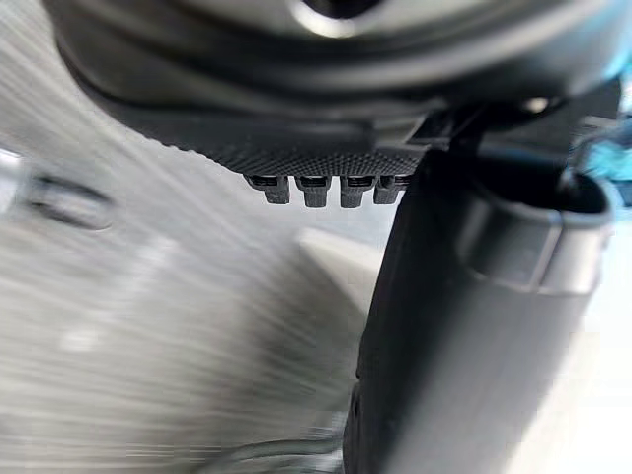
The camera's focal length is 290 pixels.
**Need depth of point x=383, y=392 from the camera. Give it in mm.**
62mm.

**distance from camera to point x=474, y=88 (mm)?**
42mm.

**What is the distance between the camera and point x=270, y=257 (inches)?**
35.9in.

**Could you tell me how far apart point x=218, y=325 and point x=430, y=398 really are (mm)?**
891mm.

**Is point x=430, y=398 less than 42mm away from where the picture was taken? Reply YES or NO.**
NO.

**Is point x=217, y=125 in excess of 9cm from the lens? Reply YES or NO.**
NO.

